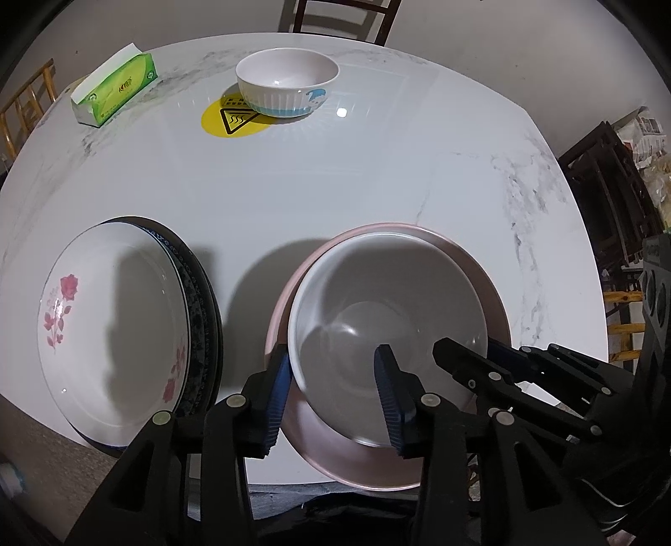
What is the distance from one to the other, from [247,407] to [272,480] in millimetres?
144

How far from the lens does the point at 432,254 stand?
141 mm

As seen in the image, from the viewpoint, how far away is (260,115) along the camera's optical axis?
24.7cm

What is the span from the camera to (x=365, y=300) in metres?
0.169

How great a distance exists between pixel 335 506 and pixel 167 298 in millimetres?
242

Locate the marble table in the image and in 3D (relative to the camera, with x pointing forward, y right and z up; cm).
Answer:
[377, 177], at (24.9, 4.4, 11.2)

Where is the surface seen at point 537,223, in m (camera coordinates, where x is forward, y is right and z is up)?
(0.300, 0.313, 0.096)

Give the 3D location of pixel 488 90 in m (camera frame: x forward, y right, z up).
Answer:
(0.423, 0.389, 0.490)

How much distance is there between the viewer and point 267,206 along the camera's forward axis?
8.53 inches

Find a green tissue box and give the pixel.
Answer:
(113, 90)

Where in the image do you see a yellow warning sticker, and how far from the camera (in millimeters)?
(232, 119), 239 millimeters

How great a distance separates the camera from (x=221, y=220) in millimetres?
205

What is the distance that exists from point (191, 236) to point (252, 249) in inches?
2.29

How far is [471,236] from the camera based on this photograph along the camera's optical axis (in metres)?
0.256

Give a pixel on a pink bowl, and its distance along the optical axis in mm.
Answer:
[482,273], 144 mm

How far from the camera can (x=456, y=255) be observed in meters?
0.146

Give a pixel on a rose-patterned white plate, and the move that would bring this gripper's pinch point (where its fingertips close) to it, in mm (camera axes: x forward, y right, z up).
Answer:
(113,327), offset (25, -185, -1)

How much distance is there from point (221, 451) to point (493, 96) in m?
0.753

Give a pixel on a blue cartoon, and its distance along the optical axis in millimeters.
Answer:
(316, 94), 208 millimeters

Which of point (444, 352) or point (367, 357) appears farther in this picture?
point (367, 357)

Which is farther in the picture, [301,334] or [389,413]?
[301,334]

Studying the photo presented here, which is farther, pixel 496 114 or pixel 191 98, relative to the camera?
pixel 496 114

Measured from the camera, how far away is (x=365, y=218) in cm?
23.2
